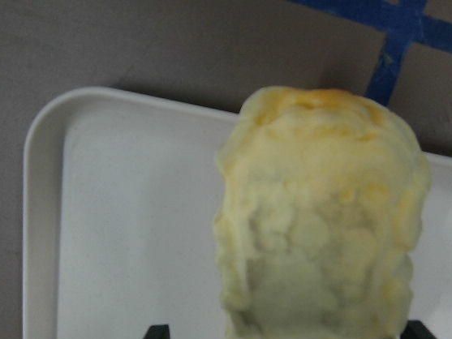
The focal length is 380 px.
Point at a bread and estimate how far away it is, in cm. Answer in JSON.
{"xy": [326, 173], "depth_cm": 10.8}
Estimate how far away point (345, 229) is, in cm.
11.1
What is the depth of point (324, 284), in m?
0.12
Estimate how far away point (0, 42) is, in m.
0.15
